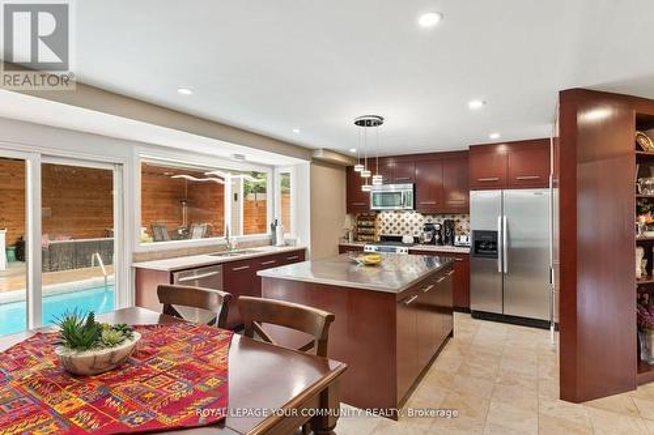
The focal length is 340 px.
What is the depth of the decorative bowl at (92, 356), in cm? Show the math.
Edge pixels: (56, 355), (141, 338)
Actual size: about 29.0 cm
Size in the image = sqrt((141 - 56)^2 + (355 - 338)^2) = 87 px
Distance from the camera = focal length * actual size / size in the image = 340 * 29.0 / 87 = 113.3 cm
